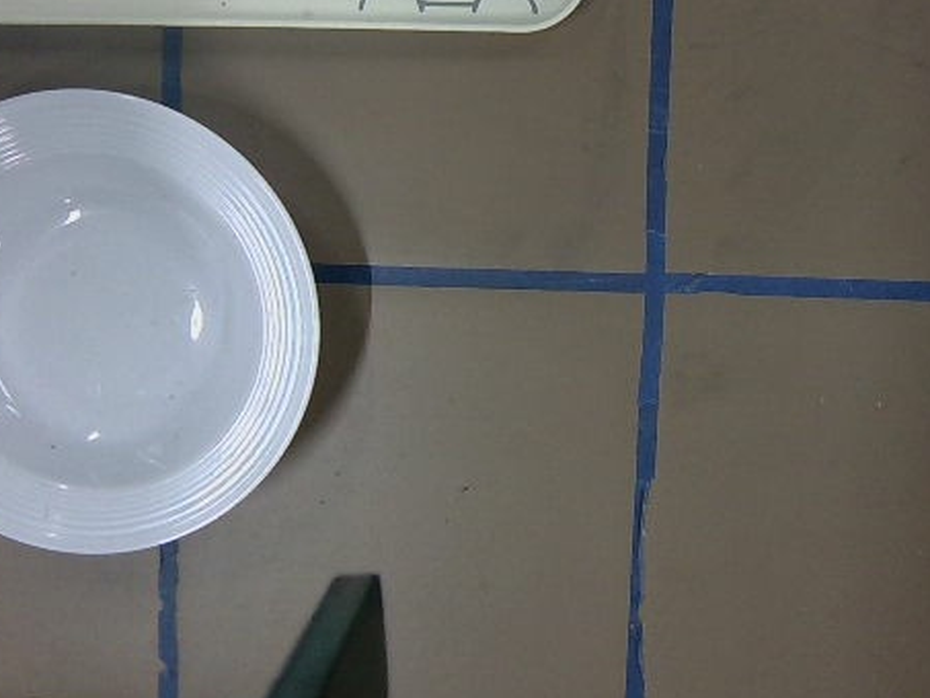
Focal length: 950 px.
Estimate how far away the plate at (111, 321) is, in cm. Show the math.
Actual size ≈ 22.3 cm
Edge pixels: (128, 95), (128, 551)
Size in pixels = 551 − 95 = 456 px
Distance from the camera = focal length × actual size ÷ size in pixels = 950 × 22.3 ÷ 456 = 46.5 cm
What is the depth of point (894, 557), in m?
0.498
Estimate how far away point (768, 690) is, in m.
0.503
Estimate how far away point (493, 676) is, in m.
0.500
